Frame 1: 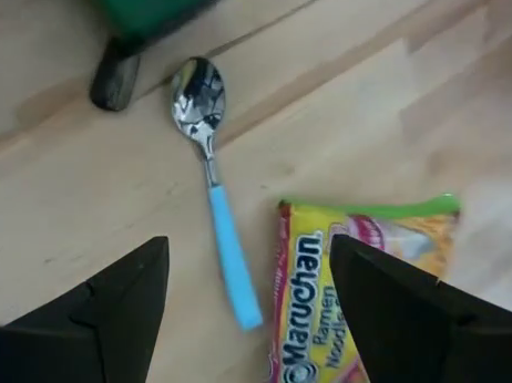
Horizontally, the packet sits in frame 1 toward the right.
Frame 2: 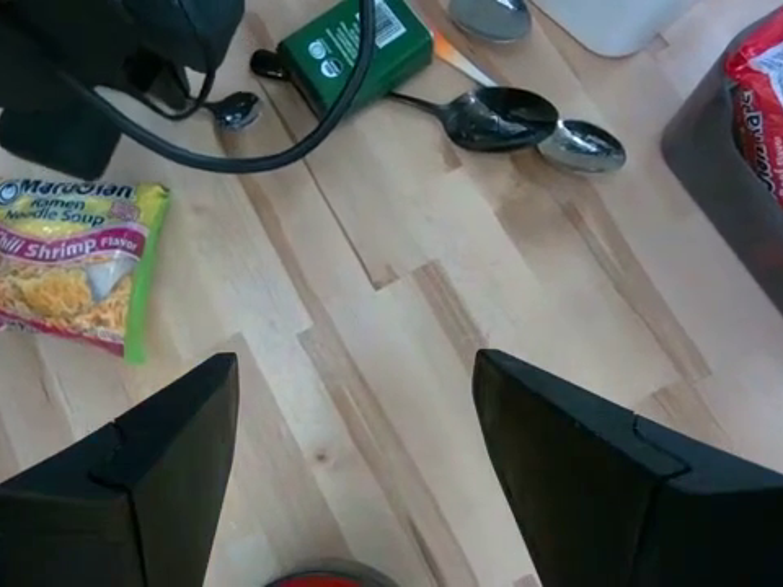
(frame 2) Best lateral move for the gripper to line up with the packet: left.
